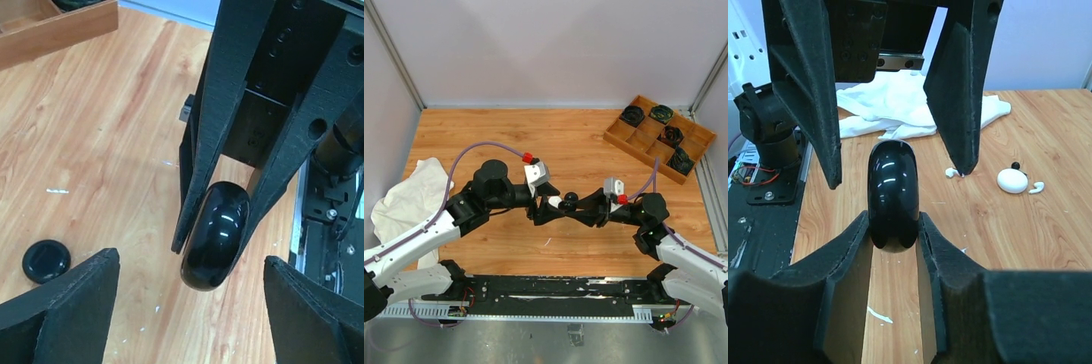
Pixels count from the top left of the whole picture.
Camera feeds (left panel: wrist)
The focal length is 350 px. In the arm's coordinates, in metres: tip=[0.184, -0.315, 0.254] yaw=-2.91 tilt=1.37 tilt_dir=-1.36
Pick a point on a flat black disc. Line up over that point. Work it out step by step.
Flat black disc: at (47, 260)
Going straight down, the gripper lands at: (188, 258)
Gap right in the picture ~ -0.128 m
Gap up in the picture ~ 0.073 m
Picture right, in the arm's axes = (cos(yaw), sin(yaw)) = (cos(-2.91), sin(-2.91)) = (-0.973, -0.230)
Picture up, in the arm's axes = (-sin(yaw), cos(yaw)) = (0.230, -0.973)
Move = gap right * picture right + gap up * picture up = -0.128 * (-0.973, -0.230) + 0.073 * (0.230, -0.973) = (0.141, -0.042) m
Target = tip + move = (0.184, -0.315) + (0.141, -0.042) = (0.325, -0.357) m
Distance to move = sqrt(0.141**2 + (-0.042)**2) = 0.147 m
Lined up before moving (within 0.02 m)? 0.147 >= 0.02, so no
